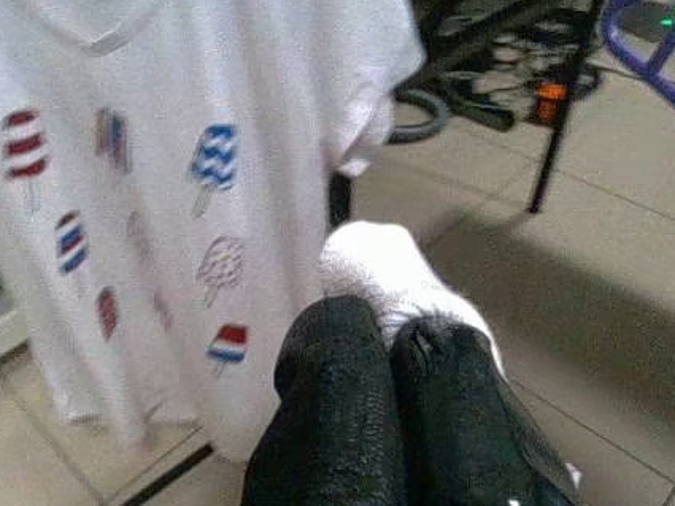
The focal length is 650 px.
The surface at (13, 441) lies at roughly 92.0 cm from the camera.
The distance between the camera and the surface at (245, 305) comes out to 57.1 cm.
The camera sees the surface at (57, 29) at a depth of 43.0 cm.
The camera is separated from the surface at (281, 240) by 52.6 cm.
